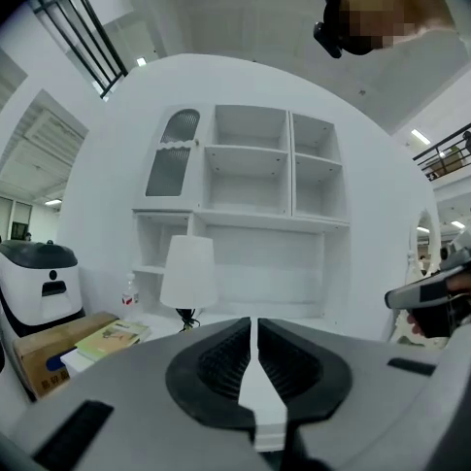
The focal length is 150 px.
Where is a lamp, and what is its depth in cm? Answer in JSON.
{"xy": [188, 273], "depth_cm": 33.1}
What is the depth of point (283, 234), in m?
0.843
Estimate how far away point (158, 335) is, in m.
0.459
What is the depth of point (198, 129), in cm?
58.5
